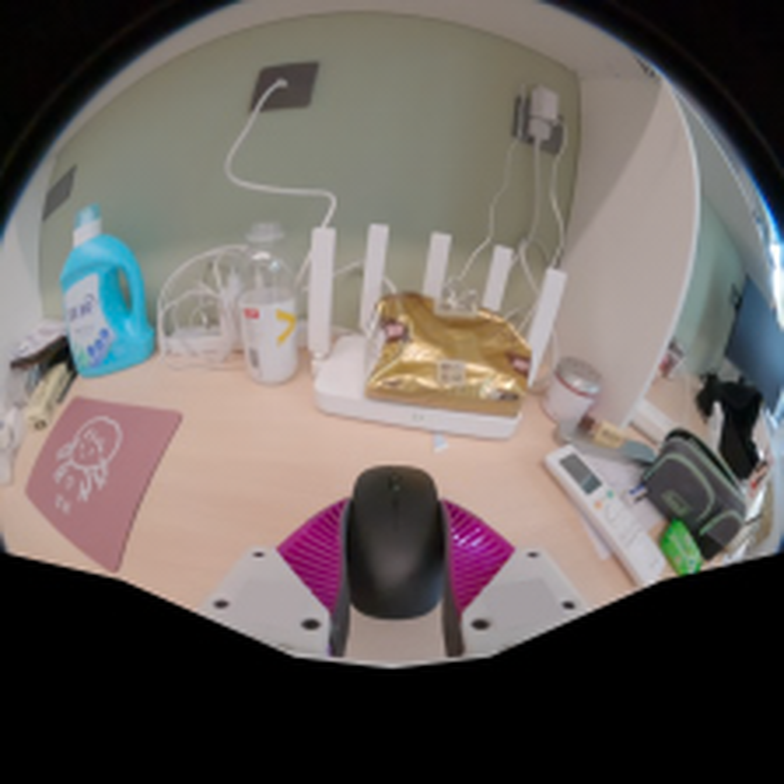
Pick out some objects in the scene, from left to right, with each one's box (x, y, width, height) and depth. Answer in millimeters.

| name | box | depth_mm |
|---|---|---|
| clear plastic bottle | [238, 224, 60, 161] | 294 |
| white can | [238, 290, 60, 95] | 298 |
| white wifi router | [308, 224, 256, 217] | 342 |
| gold foil snack bag | [364, 294, 168, 122] | 289 |
| white can | [542, 357, 60, 67] | 322 |
| white remote control | [546, 444, 119, 140] | 226 |

